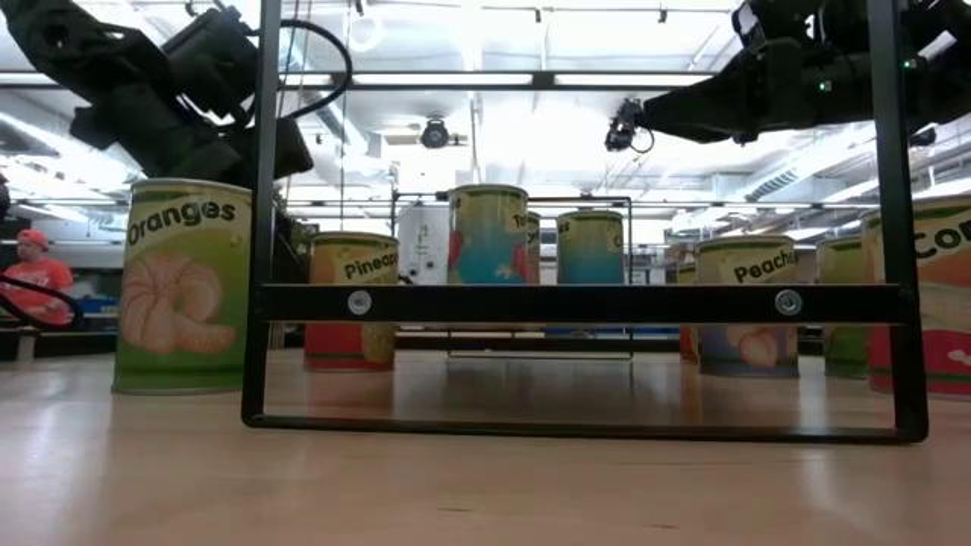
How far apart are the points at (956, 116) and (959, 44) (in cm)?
6.5
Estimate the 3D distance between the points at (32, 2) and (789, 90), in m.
0.559
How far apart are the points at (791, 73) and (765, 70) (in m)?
0.016
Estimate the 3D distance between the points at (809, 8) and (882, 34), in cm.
8.5
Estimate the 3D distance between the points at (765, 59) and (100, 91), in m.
0.497
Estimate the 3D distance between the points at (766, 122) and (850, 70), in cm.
11.0
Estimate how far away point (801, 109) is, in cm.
33.5
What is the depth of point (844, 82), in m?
0.382
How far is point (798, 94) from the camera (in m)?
0.332
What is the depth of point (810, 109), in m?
0.394
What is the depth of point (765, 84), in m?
0.335
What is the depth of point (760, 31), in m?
0.391
